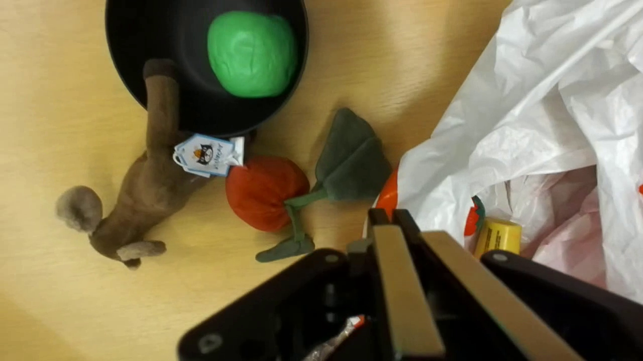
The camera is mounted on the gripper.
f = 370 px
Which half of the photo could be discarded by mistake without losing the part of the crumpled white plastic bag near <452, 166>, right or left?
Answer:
Left.
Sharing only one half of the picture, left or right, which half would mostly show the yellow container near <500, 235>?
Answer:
Right.
